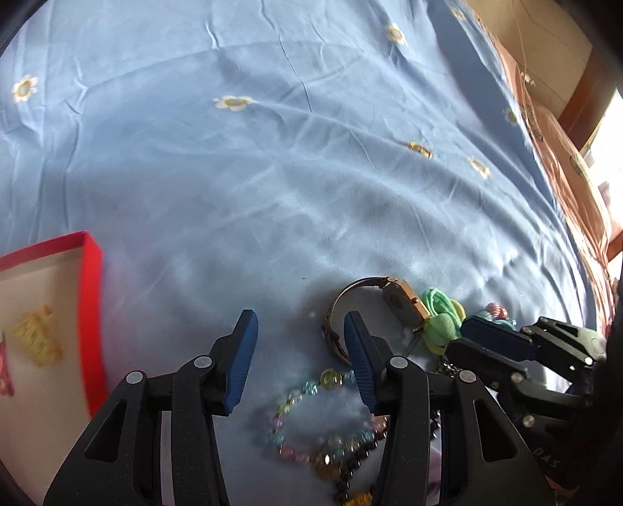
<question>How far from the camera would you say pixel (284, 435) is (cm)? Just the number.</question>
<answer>10.1</answer>
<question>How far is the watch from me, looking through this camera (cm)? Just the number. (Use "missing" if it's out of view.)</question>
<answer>14.3</answer>
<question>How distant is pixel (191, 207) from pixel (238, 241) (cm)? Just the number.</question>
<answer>4.5</answer>
